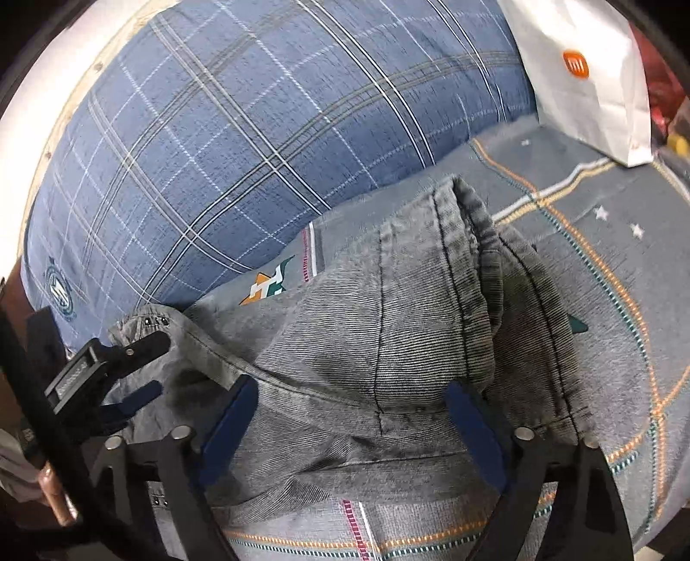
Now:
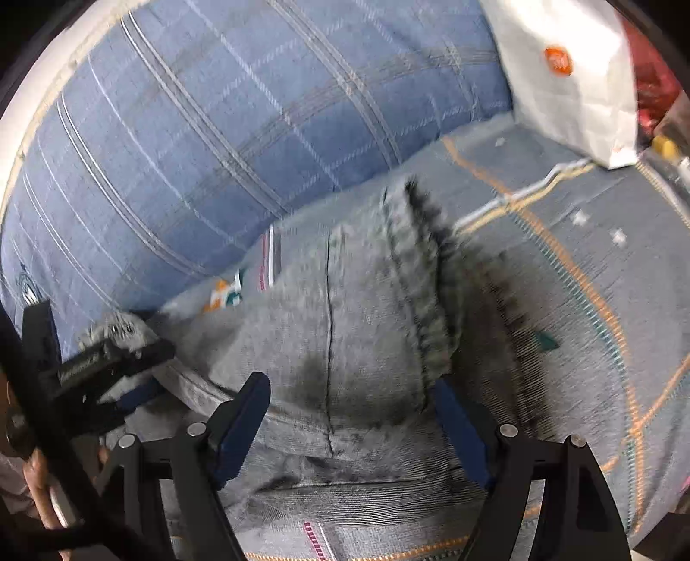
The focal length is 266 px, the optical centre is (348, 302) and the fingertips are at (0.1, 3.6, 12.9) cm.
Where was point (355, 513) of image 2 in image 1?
[401, 489]
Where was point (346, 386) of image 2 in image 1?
[394, 370]
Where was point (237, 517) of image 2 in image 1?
[277, 500]
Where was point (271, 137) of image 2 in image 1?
[310, 136]
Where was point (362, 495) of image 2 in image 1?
[410, 469]
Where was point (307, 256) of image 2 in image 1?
[359, 250]
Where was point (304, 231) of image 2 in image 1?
[346, 226]
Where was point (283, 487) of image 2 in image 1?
[329, 467]
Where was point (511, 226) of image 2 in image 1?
[541, 219]
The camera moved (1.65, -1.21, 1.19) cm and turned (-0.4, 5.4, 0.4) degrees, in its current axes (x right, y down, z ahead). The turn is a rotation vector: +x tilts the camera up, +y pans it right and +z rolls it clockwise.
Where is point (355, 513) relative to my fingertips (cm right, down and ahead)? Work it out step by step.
In image 1: (401, 489)
Lens distortion: too large to triangulate
Depth by eye ≈ 11.8 cm
Right of the camera ≈ 0.4 cm
Down from the camera ≈ 12.2 cm
From the fingertips = (right, down, depth) - fingertips = (0.4, 12.2, 11.8) - (0.1, 3.6, 12.9) = (0.3, 8.6, -1.1) cm
Between the fingers? no
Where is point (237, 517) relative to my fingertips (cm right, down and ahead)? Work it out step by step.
In image 1: (277, 500)
Lens distortion: too large to triangulate
Depth by eye ≈ 14.9 cm
Right of the camera ≈ -9.1 cm
Down from the camera ≈ 17.5 cm
From the fingertips = (right, down, depth) - fingertips = (-9.1, 17.5, 14.9) - (0.1, 3.6, 12.9) = (-9.2, 13.9, 2.0) cm
Between the fingers? no
